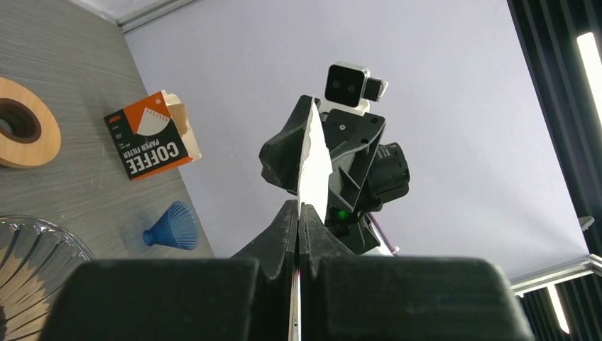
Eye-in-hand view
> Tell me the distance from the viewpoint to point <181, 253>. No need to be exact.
It's about 67 centimetres away.
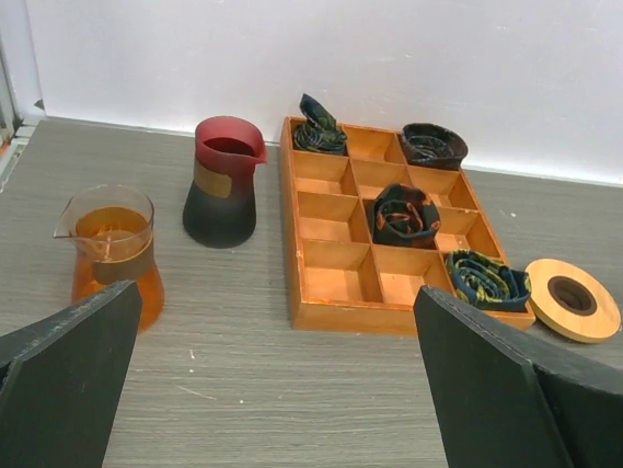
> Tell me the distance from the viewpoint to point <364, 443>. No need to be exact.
It's about 43 centimetres away.
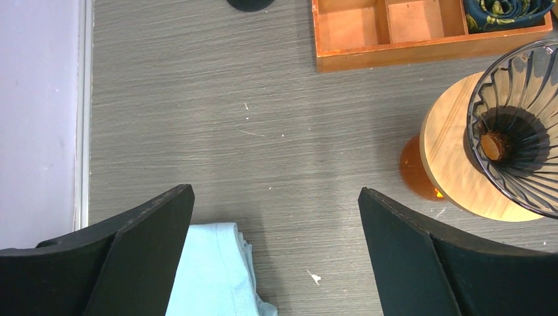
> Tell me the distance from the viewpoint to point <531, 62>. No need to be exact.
It's about 18 centimetres away.
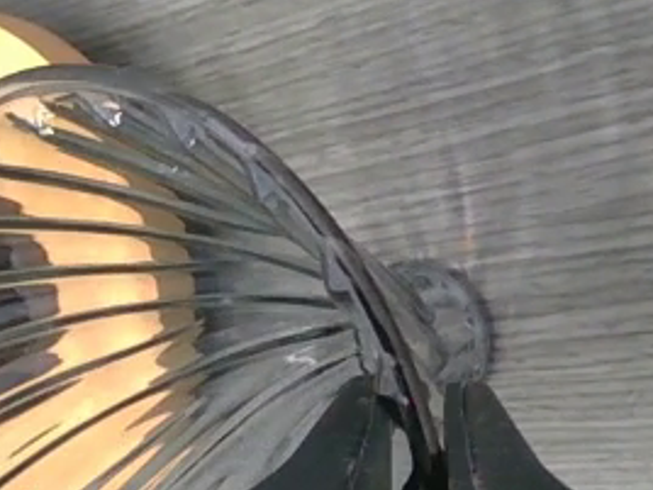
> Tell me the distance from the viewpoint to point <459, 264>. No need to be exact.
It's about 20 centimetres away.
